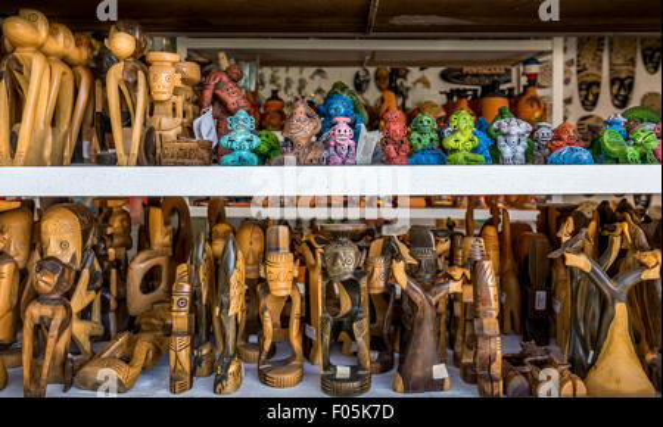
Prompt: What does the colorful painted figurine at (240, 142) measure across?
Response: Something like 5.8 cm.

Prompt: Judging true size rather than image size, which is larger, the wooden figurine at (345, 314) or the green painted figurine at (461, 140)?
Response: The wooden figurine is bigger.

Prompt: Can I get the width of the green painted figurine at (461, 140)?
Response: Just about 5.5 cm.

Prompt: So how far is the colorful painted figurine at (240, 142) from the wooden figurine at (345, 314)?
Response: Roughly 30.6 cm.

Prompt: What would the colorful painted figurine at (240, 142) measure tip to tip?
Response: It's 8.2 cm long.

